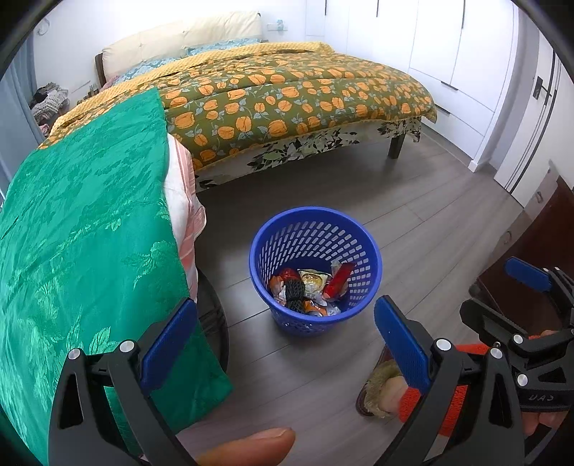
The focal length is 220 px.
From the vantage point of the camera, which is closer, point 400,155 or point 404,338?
point 404,338

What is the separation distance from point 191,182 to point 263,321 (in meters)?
0.455

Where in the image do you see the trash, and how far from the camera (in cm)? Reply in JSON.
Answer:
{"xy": [310, 287], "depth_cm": 53.7}

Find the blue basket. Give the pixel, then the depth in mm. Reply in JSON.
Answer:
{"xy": [369, 251], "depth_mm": 436}

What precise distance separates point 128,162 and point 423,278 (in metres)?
0.850

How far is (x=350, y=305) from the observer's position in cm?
48.7

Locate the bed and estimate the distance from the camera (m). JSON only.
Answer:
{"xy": [287, 93], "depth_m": 0.514}

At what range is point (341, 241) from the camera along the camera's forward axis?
51.3cm

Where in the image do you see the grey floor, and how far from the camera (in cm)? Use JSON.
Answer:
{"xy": [413, 215], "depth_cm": 82.4}

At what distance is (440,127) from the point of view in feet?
3.994

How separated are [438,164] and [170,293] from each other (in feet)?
4.959

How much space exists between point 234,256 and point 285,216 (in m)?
0.309

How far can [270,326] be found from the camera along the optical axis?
0.576 meters

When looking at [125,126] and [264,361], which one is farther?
[264,361]

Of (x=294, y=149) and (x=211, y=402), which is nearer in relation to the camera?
(x=211, y=402)

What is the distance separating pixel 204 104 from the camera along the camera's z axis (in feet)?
1.485

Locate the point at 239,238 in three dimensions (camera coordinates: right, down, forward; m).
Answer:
(-0.162, -0.005, 0.749)

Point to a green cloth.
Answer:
(82, 229)

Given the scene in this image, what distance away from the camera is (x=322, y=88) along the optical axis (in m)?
0.547

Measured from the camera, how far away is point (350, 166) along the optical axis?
1.008 metres

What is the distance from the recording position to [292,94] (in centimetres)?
51.8

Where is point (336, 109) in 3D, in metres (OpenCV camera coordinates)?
(0.146, -0.384, 0.554)
